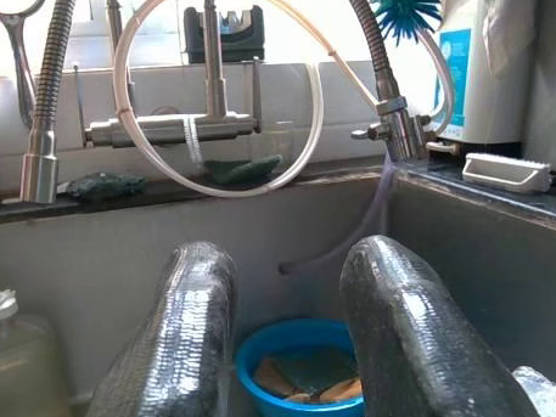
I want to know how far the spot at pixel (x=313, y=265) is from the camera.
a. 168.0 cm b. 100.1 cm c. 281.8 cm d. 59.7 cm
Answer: d. 59.7 cm
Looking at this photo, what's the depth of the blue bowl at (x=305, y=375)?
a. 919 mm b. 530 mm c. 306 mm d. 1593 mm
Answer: b. 530 mm
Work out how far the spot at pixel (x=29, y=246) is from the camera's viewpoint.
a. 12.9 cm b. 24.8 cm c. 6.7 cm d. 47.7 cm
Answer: d. 47.7 cm
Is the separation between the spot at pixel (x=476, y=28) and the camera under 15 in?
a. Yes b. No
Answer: b. No
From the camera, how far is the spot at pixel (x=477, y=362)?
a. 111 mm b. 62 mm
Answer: b. 62 mm
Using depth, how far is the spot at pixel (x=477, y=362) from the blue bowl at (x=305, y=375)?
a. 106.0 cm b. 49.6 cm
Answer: b. 49.6 cm
